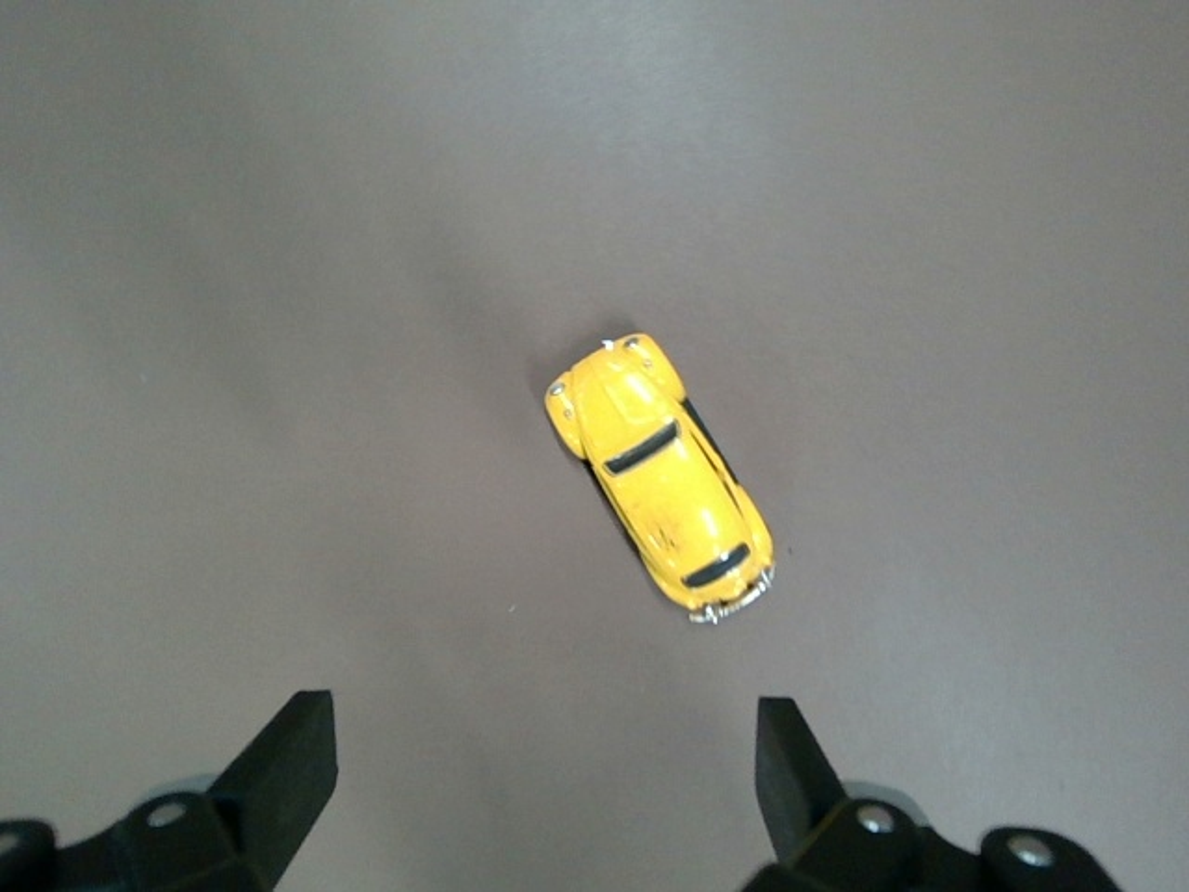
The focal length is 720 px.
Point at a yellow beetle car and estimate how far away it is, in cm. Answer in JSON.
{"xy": [621, 409], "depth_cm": 24.2}
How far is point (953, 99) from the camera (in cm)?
25.7
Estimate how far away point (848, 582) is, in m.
0.283
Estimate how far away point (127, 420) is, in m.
0.282
